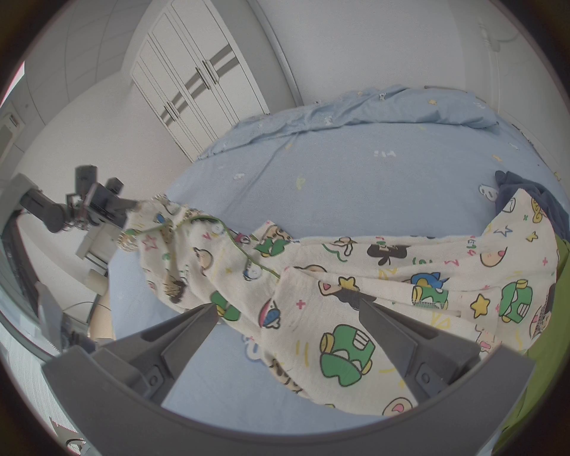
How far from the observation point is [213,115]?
3.986 feet

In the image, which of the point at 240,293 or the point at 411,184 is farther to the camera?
the point at 411,184

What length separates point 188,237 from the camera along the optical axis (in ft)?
0.672

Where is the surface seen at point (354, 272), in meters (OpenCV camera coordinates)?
(0.071, 0.045, 0.145)

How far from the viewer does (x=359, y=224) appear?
0.203 metres

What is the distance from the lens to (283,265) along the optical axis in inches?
6.40

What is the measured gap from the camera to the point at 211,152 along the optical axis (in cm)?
89.4

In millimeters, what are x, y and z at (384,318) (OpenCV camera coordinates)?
(51, 46, 63)

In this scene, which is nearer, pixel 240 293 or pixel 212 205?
pixel 240 293

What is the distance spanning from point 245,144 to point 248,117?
69.8 cm

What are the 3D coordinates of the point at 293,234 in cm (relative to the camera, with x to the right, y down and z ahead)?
(1.3, 0.9, 23.7)

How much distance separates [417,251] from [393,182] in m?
0.140

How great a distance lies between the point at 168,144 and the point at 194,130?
5.466 ft

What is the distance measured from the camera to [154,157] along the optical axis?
2243mm

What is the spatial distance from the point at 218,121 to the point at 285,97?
0.685 meters

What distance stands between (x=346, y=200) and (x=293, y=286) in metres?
0.168

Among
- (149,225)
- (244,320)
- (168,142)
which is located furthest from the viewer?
(168,142)

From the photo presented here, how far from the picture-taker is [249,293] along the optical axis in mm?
154

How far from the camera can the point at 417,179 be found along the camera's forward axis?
20.9 centimetres

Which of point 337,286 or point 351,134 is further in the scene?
point 351,134

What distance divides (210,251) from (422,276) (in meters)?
0.243

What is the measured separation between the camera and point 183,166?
109.55 inches

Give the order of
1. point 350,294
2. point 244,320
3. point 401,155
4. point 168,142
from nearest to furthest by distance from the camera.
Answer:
point 350,294 → point 244,320 → point 401,155 → point 168,142
